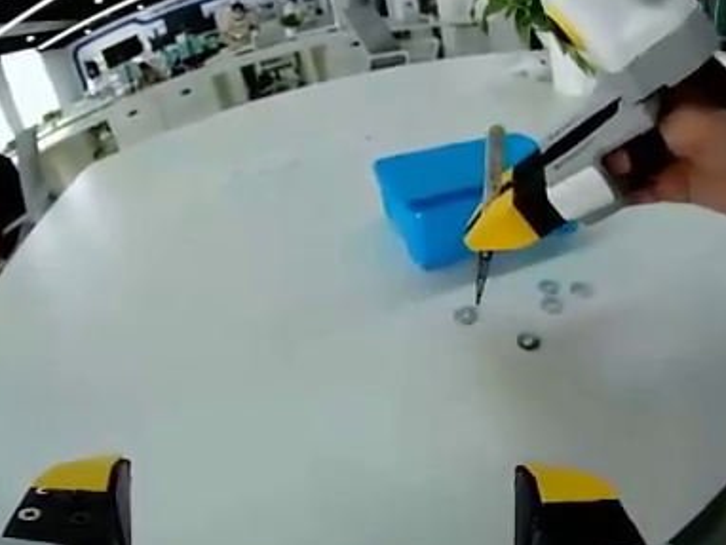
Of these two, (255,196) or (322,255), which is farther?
(255,196)

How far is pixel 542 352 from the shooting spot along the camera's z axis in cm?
24.0

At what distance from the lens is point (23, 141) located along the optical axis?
1.251m

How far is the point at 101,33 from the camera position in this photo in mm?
4137

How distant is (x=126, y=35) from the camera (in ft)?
13.918

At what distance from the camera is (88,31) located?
4.057 meters

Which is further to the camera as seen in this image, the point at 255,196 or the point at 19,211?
the point at 19,211

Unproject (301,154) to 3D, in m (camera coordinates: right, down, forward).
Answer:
(-0.091, -0.177, 0.578)

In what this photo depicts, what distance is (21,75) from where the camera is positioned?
3.526 meters

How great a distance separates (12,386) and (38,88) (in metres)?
6.257

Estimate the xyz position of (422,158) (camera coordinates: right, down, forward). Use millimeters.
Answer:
(60, -112, 383)

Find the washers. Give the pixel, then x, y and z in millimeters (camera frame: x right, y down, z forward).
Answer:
(531, 340), at (113, 45, 250)

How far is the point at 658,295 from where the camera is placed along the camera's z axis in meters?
0.253

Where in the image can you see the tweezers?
(483, 259)

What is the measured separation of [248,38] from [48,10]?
295.9 cm

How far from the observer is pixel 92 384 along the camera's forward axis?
273 millimetres

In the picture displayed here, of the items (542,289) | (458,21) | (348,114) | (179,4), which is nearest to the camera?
(542,289)

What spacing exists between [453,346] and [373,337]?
0.056 meters

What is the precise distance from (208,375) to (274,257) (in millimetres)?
140
